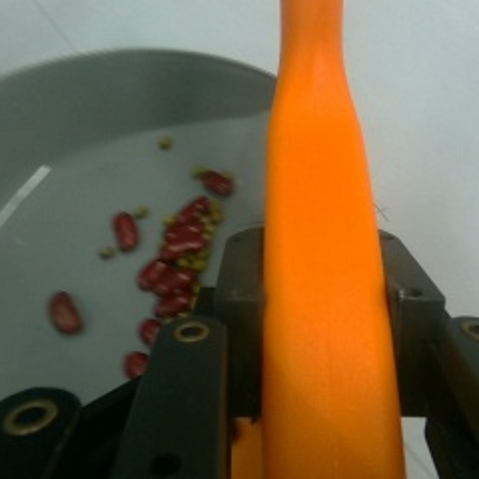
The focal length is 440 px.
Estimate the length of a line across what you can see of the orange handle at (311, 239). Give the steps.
True span ≈ 2.2 cm
Opposite edges: (266, 239), (378, 239)
Span in pixels = 378 - 266 = 112 px
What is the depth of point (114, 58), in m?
0.178
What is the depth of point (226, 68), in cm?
18.5
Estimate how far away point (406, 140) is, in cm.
18.7
